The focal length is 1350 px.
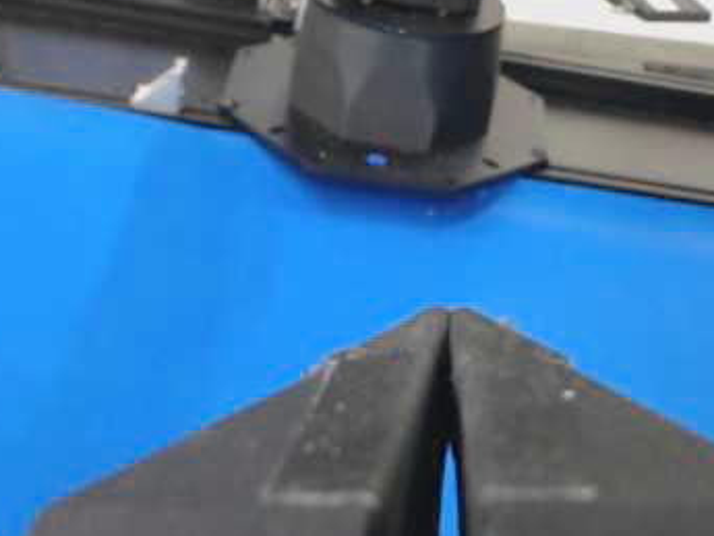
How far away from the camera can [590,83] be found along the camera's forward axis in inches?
35.59

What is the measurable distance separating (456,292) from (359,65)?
0.499 feet

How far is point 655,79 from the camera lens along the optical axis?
3.000ft

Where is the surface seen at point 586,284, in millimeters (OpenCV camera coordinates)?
(122, 9, 710)

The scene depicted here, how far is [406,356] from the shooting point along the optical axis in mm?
133

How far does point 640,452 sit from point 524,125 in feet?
2.393

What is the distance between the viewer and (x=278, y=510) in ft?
0.296

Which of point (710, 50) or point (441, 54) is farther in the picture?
point (710, 50)

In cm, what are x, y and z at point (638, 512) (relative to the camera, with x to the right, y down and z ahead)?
(1.8, 1.6, 8.7)

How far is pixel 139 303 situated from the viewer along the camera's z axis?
635 millimetres

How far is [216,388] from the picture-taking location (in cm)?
59.4

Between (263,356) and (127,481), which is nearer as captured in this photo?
(127,481)

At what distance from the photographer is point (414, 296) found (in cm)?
67.9

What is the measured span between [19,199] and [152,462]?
0.610 metres

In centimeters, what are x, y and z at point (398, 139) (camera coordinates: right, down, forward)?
(2.4, -7.3, 77.1)

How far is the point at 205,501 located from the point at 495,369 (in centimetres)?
4.2

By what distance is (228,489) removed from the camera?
9.4cm

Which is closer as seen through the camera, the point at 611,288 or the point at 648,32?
the point at 611,288

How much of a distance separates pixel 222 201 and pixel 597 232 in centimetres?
20.9

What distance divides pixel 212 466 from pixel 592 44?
40.61 inches

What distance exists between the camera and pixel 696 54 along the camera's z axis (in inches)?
43.50

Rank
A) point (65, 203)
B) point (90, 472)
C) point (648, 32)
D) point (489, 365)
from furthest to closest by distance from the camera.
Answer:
point (648, 32) > point (65, 203) > point (90, 472) > point (489, 365)

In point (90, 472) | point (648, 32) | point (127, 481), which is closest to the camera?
point (127, 481)
